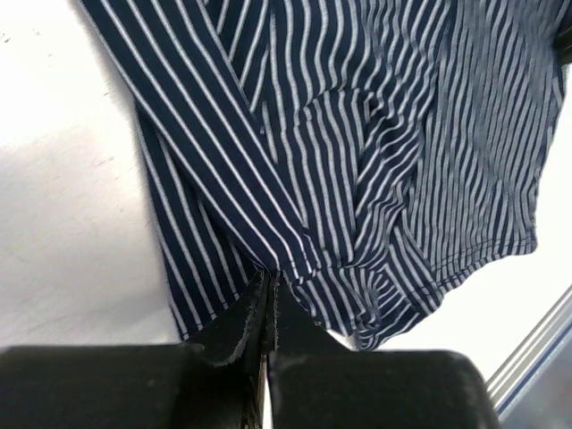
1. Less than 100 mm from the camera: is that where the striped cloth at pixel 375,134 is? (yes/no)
no
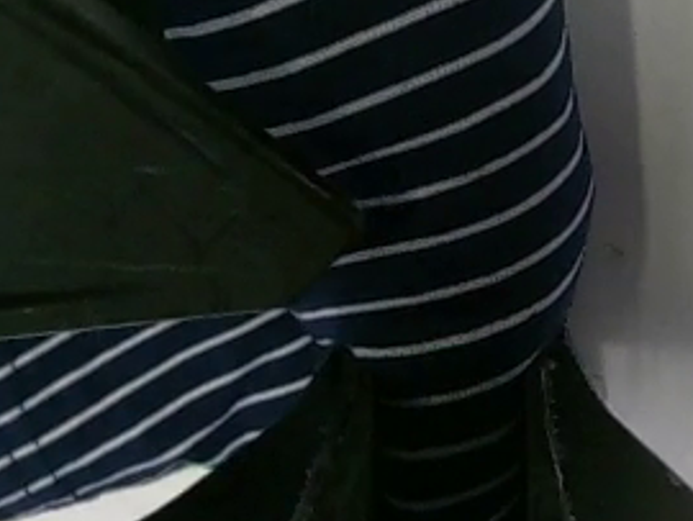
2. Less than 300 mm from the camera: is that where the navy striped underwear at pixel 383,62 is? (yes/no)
yes
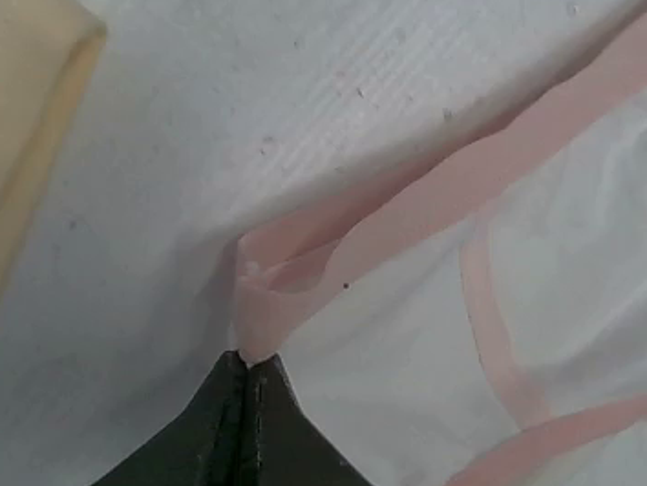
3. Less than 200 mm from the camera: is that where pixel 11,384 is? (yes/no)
yes
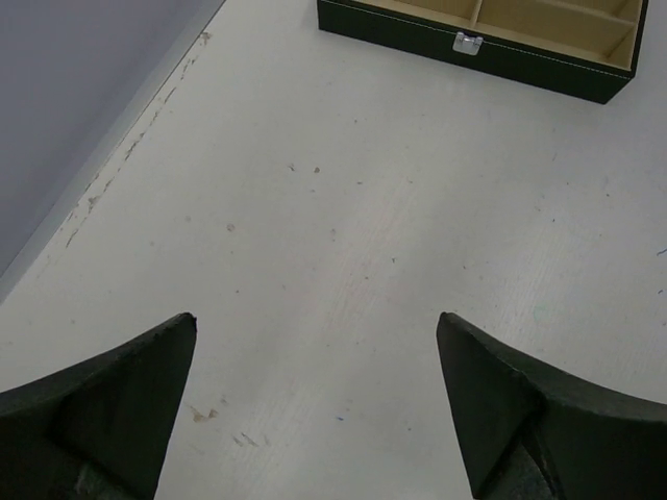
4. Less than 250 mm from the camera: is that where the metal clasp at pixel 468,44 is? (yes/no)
no
